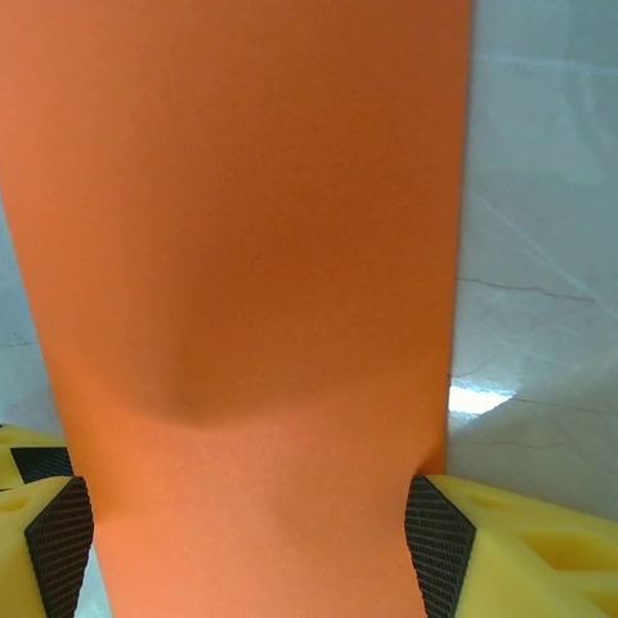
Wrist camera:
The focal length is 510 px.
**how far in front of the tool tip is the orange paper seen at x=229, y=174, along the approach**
1.9 cm

